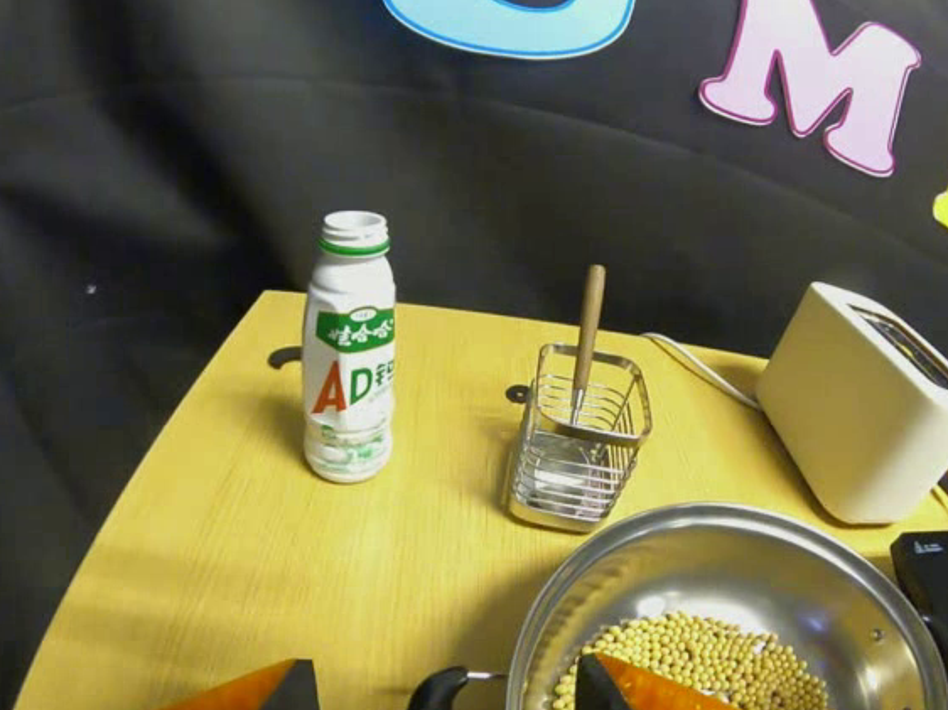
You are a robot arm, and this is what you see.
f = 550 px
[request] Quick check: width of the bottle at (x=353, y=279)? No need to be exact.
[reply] I'd say 52 mm.
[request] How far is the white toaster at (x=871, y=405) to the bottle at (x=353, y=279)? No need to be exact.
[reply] About 421 mm apart.
